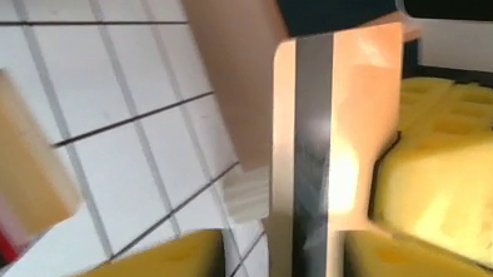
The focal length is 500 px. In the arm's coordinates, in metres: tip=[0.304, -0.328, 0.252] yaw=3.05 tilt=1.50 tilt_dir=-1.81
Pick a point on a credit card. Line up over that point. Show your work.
Credit card: at (335, 119)
Where the gripper would land: (284, 252)
Error right in the image ≈ -0.014 m (measured in the arm's xy plane; from this camera angle, the point appears right of the landing spot)
Error up in the image ≈ 0.014 m
Image right, in the arm's axes = (cos(yaw), sin(yaw)) = (cos(3.05), sin(3.05)) = (-0.996, 0.091)
Image up, in the arm's axes = (-sin(yaw), cos(yaw)) = (-0.091, -0.996)
Move = error right × image right + error up × image up = -0.014 × (-0.996, 0.091) + 0.014 × (-0.091, -0.996) = (0.013, -0.015) m
Goal = tip + move = (0.304, -0.328) + (0.013, -0.015) = (0.317, -0.343) m
Length of the move = √(0.013² + (-0.015)²) = 0.01985 m
Lined up before the move (within 0.02 m)? 0.01985 < 0.02, so yes
